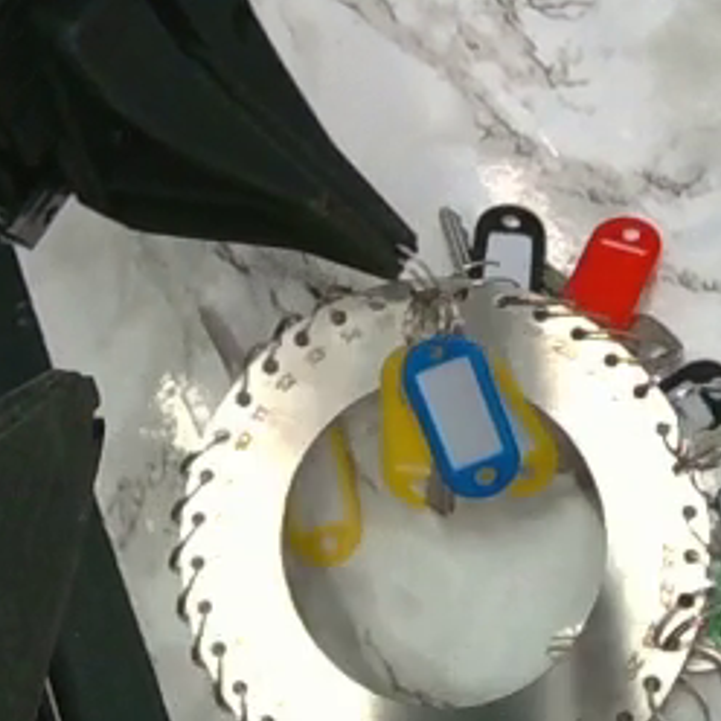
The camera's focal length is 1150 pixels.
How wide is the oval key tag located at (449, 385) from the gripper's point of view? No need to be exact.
2 centimetres.
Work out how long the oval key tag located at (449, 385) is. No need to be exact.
4 centimetres.
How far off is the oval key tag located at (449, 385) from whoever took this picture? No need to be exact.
30 centimetres.
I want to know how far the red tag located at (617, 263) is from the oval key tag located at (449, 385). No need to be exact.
7 centimetres.
